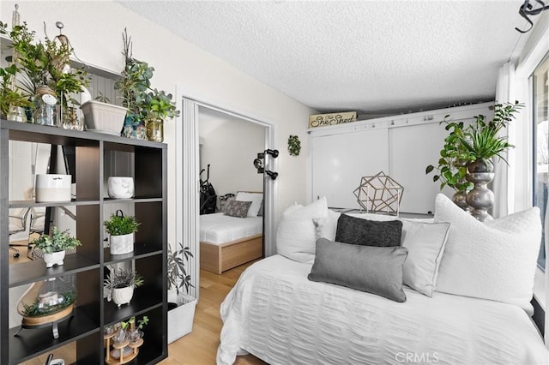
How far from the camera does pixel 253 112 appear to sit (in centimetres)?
313

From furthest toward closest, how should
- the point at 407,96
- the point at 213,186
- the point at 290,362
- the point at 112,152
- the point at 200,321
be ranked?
the point at 213,186
the point at 407,96
the point at 200,321
the point at 112,152
the point at 290,362

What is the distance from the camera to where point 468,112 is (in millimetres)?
3266

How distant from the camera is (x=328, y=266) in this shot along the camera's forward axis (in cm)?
149

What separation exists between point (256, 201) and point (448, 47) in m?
3.12

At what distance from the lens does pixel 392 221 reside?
1673 mm

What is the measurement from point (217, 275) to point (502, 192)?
3191 millimetres

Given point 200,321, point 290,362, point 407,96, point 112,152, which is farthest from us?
point 407,96

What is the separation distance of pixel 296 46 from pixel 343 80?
0.97 m

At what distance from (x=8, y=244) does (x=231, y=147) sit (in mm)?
3696

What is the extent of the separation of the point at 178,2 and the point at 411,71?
240cm

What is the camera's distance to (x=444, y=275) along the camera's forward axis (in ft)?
4.62

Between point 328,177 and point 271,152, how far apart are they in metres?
1.29

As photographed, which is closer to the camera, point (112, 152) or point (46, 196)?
point (46, 196)

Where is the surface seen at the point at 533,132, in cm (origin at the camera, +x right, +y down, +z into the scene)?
(234, -45, 226)

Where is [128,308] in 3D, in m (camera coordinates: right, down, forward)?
(-0.90, 0.77, 1.54)

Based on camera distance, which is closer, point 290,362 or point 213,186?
point 290,362

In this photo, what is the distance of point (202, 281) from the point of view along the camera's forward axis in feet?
9.92

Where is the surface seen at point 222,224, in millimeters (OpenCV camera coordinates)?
(-734, 601, 3539)

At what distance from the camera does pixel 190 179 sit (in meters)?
2.42

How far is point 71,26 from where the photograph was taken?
1.62 m

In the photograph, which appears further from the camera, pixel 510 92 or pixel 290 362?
pixel 510 92

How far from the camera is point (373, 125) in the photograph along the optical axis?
386 cm
